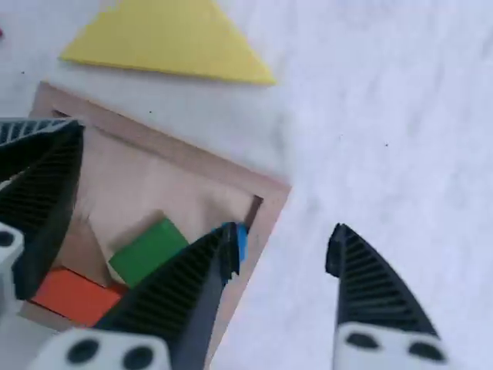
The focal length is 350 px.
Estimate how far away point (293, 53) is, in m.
0.152
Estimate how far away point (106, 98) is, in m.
0.158
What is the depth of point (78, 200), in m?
0.168
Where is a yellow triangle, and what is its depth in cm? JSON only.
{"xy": [170, 39], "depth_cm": 14.3}
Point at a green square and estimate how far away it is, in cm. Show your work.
Location: (150, 247)
Opposite edges: (118, 274), (177, 229)
Apparent span = sqrt((177 - 118)^2 + (274 - 229)^2) = 74 px
Physical span ≈ 3.6 cm
Distance from the camera = focal length * physical span / apparent span = 350 * 3.6 / 74 = 17.0 cm
